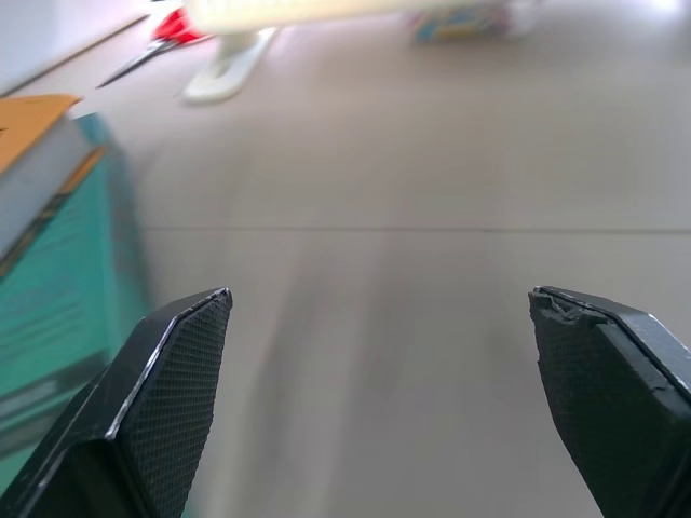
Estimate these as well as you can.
camera range to the spot at 72,157:
226 mm
the spot at 72,157 ↔ the spot at 62,390 distance:
136 mm
deeper object, the spot at 314,245 vs the spot at 62,390:
The spot at 314,245
the spot at 303,471 depth estimate:
120 mm
